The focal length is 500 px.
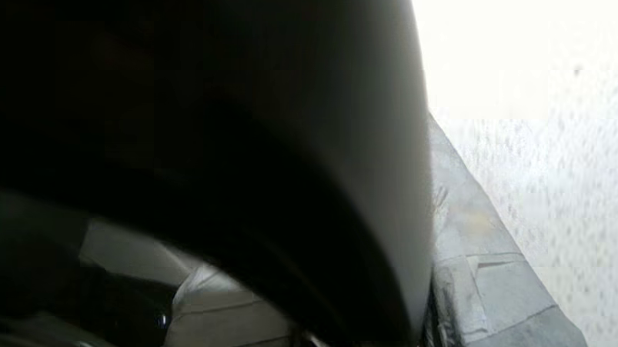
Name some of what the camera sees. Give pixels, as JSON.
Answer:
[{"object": "tall matte black kettle", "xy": [117, 104]}]

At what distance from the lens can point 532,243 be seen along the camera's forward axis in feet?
0.963

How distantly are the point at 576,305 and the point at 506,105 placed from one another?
0.134 m

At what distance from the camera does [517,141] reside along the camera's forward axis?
0.323m

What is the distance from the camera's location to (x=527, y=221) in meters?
0.299

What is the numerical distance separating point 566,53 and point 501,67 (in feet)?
0.159

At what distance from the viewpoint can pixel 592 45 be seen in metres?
0.354

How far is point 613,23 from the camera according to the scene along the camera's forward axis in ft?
1.184

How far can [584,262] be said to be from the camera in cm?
28.6

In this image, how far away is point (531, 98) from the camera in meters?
0.338

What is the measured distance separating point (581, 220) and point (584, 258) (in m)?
0.024

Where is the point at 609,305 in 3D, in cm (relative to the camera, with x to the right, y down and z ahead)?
(16.5, 7.2, 27.5)

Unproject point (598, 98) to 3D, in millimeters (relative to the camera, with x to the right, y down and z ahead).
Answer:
(195, -50, 333)

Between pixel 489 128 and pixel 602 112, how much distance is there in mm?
76

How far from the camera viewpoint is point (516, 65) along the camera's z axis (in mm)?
350
